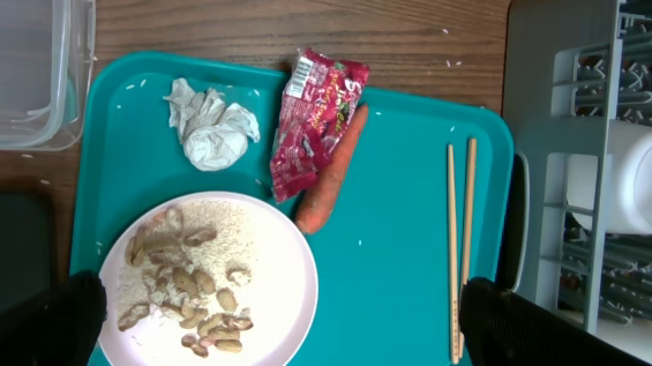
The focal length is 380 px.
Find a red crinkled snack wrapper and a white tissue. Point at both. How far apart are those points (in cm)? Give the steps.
Red crinkled snack wrapper: at (324, 87), depth ≈ 31.7 cm
White tissue: at (215, 127), depth ≈ 29.8 cm
Difference across the image ≈ 9.6 cm
Depth difference = 31.7 − 29.8 = 1.9 cm
Total distance = √(difference across the image² + depth difference²) = √(9.6² + 1.9²) = 9.8 cm
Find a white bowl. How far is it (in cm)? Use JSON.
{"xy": [140, 346], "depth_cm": 31.6}
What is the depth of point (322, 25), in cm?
34.9
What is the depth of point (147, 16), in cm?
30.9
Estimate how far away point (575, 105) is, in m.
0.339
